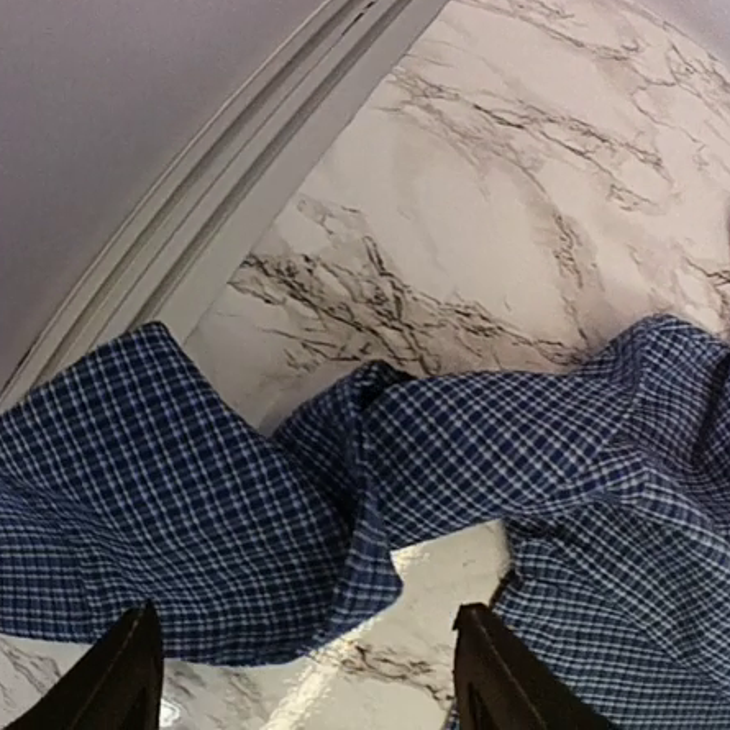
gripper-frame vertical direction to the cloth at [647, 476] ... down
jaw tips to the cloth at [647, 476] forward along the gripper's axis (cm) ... 7
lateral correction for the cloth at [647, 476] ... right
